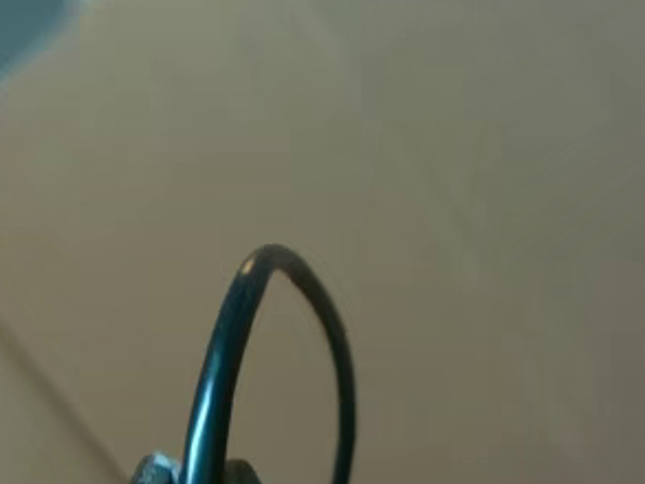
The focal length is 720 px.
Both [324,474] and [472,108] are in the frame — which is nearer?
[472,108]

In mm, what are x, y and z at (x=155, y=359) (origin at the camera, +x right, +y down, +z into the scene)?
(-192, 134, 798)

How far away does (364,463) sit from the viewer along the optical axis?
73.0 centimetres

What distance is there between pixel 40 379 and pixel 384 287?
69.6 centimetres

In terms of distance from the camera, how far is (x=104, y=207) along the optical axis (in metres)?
0.681

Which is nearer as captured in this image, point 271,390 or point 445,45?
point 445,45

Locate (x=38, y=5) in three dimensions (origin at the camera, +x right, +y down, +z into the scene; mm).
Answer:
(-1355, -1134, 3231)

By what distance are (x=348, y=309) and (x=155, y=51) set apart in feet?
0.865

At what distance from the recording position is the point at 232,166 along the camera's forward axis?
1.878 feet

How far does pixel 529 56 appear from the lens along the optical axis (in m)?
0.423

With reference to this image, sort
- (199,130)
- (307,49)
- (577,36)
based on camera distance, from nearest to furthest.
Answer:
(577,36) < (307,49) < (199,130)

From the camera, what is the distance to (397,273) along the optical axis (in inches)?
22.33

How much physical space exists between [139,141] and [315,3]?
22.3cm

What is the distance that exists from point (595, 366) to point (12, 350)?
0.838 meters

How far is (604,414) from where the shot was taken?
565 mm

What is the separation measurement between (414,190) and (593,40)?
15.2 cm

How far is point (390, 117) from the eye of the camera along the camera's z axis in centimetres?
48.5

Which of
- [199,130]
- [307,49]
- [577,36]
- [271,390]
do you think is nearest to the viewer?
[577,36]

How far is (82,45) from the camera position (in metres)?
0.565

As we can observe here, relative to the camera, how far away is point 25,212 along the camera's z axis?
2.480 feet

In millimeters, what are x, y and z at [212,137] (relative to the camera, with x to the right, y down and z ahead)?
(-89, -83, 562)

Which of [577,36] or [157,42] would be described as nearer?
[577,36]

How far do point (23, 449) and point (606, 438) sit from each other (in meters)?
0.802
